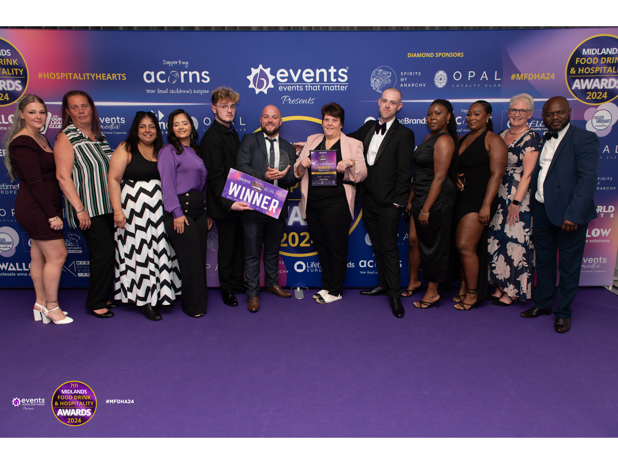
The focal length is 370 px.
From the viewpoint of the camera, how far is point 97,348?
10.5 feet

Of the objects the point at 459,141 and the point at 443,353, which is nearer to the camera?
the point at 443,353

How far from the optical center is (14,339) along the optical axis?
3.38m

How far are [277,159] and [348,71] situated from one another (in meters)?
1.34

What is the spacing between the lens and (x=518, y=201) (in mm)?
3631

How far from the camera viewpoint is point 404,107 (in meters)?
4.22

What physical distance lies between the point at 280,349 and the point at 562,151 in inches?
119

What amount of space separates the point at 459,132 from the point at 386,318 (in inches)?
88.8

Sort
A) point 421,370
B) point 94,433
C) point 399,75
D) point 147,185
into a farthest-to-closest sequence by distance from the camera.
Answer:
point 399,75 > point 147,185 > point 421,370 > point 94,433

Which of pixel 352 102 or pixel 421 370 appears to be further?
pixel 352 102

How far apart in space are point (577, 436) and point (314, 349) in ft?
6.07

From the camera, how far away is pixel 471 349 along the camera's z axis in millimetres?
3193

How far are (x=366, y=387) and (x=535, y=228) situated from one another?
7.63 feet

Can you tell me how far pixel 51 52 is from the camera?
4113mm

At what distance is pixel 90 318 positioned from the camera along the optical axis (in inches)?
148

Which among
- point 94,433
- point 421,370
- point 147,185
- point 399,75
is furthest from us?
point 399,75

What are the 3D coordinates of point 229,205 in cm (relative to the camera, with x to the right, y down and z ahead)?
(-79, -26, 370)

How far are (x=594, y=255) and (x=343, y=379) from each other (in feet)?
12.0

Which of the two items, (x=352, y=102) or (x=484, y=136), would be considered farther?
(x=352, y=102)

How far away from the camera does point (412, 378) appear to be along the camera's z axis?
2811mm

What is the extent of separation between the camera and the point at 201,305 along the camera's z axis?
12.5 feet

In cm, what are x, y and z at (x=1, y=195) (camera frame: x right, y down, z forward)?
(-360, -42, 438)

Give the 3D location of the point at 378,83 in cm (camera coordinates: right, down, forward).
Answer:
(77, -165, 416)
